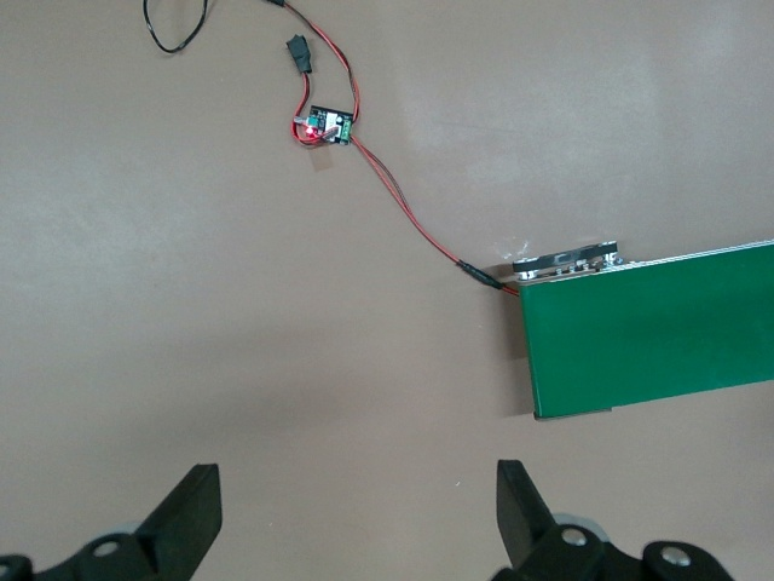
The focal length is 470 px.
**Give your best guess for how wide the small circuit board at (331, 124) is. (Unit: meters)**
Close to 0.03 meters.

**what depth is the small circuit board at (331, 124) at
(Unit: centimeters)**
It's about 53 centimeters away.

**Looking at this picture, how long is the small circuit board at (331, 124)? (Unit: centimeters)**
5 centimeters.

